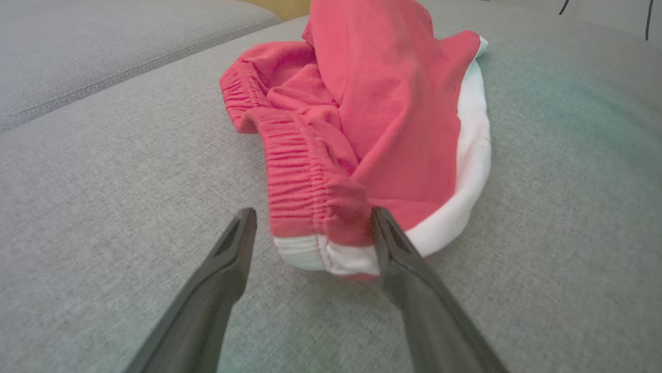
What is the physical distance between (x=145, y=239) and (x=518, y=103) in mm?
276

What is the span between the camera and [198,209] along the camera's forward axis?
0.454 ft

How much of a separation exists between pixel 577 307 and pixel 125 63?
0.557 meters

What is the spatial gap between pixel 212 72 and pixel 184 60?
77mm

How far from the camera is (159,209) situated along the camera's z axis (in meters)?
0.138

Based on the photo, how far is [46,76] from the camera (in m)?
0.367

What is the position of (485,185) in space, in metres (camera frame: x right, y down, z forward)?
(0.088, 0.000, 0.168)

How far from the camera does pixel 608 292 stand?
126 millimetres

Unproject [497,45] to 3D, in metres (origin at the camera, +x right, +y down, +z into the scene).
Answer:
(0.186, -0.159, 0.333)

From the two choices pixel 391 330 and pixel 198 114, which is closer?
pixel 391 330

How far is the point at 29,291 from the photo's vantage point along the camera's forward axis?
0.106 meters

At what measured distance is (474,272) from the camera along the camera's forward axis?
0.129 metres

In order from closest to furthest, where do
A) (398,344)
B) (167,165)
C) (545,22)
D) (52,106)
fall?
(398,344) < (167,165) < (52,106) < (545,22)

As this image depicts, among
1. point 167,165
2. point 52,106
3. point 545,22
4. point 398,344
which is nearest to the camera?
point 398,344

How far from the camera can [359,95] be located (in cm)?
16.0

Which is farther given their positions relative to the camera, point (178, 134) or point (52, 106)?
point (52, 106)

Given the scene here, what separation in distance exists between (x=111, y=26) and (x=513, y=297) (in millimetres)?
663

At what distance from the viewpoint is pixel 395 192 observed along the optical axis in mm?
140

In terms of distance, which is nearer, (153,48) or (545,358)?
(545,358)

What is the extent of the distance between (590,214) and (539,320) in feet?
0.262

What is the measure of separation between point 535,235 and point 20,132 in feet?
1.215

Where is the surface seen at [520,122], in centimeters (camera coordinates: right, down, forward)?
(13.8, -4.7, 21.7)

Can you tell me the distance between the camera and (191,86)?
0.795ft
